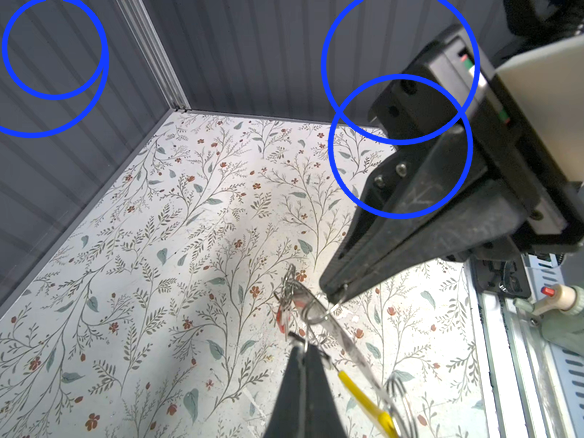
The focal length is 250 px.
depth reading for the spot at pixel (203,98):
729 millimetres.
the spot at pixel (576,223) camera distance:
97 millimetres.
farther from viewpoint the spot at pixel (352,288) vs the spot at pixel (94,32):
The spot at pixel (94,32).
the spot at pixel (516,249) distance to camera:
112 millimetres.
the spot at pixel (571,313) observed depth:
263 millimetres.
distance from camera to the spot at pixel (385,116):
128 millimetres.
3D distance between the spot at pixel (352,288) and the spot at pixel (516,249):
84 millimetres.
